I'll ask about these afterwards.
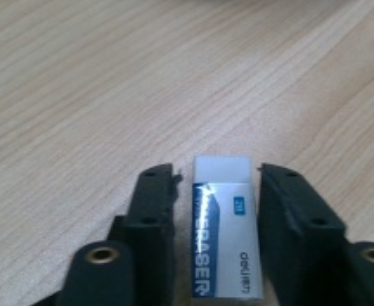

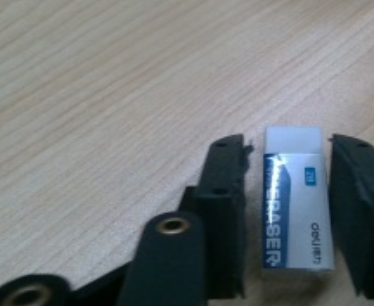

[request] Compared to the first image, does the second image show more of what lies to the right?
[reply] No.
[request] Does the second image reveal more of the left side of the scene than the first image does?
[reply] Yes.
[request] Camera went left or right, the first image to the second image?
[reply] Left.
